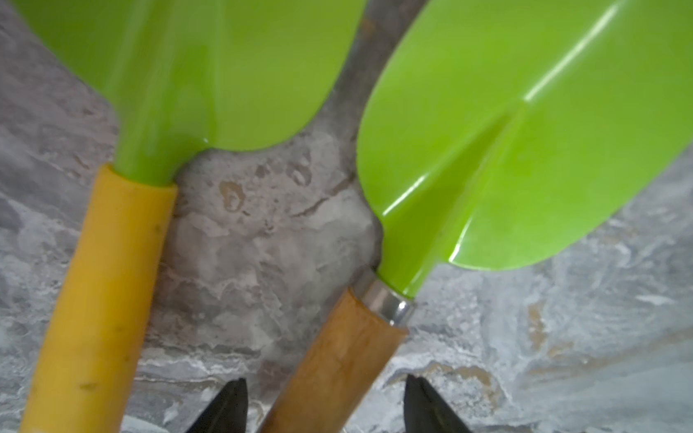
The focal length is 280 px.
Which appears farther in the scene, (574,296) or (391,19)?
(574,296)

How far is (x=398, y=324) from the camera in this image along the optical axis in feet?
0.254

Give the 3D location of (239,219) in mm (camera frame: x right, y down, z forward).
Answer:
(-31, 1, 78)

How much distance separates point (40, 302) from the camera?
0.275ft

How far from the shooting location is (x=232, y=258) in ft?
0.273

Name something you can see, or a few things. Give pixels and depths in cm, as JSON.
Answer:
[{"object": "shiny blade", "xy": [536, 129], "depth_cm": 7.3}]

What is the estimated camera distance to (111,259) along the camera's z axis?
0.063 meters

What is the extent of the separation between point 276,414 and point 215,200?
2.48 inches

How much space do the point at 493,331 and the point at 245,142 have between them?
10.2 cm

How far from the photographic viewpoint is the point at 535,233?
8.4 centimetres

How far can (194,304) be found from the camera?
0.089 meters

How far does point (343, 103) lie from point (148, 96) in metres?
0.044

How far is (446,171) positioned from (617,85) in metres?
0.040

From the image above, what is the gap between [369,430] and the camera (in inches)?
4.80

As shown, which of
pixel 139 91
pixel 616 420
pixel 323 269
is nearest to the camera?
pixel 139 91

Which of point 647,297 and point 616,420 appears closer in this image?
point 647,297

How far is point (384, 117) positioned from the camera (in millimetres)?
68

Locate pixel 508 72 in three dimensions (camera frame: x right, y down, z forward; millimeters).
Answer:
(36, -30, 67)
